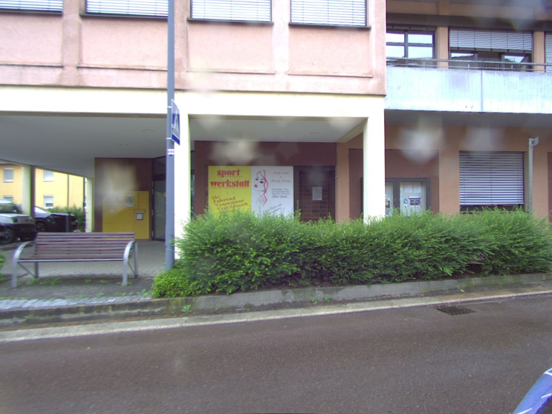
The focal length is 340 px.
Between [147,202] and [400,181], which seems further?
[147,202]

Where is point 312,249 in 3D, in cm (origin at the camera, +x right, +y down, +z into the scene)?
(58, 66, 549)

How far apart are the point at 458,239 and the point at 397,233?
1262 mm

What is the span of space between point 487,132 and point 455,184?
178 cm

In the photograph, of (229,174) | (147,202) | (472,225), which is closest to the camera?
(472,225)

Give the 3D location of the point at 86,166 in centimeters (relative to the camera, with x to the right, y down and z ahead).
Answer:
(-828, -172, 1510)

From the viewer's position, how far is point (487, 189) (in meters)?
10.1

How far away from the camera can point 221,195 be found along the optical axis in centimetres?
955

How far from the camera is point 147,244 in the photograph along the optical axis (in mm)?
11200

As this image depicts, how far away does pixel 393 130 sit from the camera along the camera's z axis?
977 cm

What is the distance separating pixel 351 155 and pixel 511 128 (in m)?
4.91

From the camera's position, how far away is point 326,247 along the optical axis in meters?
5.52

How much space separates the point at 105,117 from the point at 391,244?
6.17 meters

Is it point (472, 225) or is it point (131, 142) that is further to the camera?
point (131, 142)

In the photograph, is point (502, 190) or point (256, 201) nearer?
point (256, 201)

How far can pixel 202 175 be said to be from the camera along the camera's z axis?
30.8 feet

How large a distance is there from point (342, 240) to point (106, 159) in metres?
10.1

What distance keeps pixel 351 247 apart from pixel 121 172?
9.78 meters

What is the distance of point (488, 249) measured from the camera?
6332 millimetres

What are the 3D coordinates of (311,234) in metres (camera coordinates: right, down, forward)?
(0.58, 0.43, 5.54)

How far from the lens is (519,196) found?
10.2 m

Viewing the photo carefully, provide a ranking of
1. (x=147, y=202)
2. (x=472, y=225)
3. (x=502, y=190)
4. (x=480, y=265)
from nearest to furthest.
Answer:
(x=472, y=225) < (x=480, y=265) < (x=502, y=190) < (x=147, y=202)

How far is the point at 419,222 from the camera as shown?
6178mm
